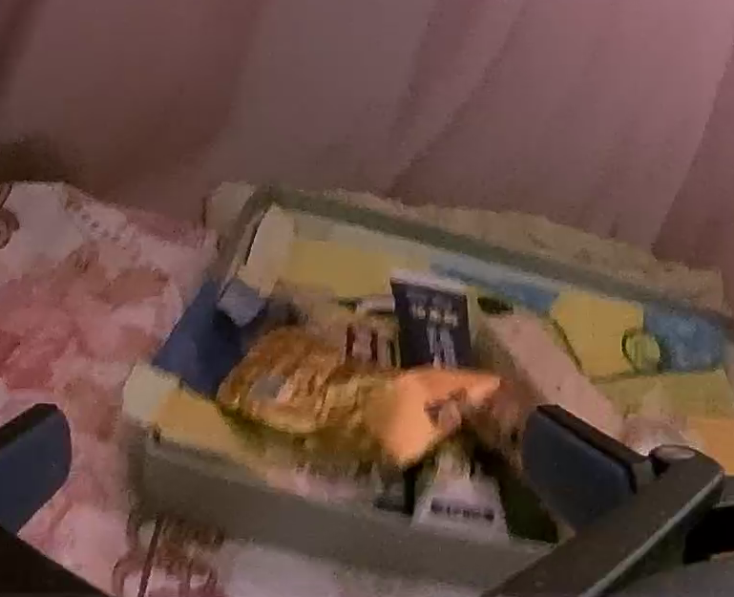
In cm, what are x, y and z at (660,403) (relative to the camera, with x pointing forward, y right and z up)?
(40.6, 18.0, -6.6)

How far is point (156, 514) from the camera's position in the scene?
0.239 meters

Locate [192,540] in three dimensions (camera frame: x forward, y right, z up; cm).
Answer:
(23.8, -6.1, -8.7)

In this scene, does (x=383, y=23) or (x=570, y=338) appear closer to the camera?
(x=570, y=338)

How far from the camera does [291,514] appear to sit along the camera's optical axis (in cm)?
23.6

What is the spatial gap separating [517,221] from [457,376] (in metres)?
0.315

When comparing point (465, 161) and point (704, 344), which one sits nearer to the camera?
point (704, 344)

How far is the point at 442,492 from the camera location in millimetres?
278

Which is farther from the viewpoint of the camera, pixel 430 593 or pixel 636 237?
pixel 636 237

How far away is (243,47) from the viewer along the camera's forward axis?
1.541 feet

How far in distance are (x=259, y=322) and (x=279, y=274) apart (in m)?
0.067

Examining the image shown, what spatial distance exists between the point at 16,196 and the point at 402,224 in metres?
0.238

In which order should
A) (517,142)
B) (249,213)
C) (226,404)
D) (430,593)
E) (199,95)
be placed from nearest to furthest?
(430,593), (226,404), (249,213), (199,95), (517,142)

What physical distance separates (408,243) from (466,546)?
9.80 inches

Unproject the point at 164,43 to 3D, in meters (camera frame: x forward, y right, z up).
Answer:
(0.407, -0.124, 0.158)

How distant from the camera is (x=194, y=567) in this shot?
229 millimetres

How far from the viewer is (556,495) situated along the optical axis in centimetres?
12.3

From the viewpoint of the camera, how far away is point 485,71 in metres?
0.499

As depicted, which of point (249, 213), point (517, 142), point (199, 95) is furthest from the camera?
point (517, 142)

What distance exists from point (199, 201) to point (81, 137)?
11.6 centimetres

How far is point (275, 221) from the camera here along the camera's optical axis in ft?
1.418

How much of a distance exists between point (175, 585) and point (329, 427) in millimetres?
88

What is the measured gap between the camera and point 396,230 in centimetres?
45.6
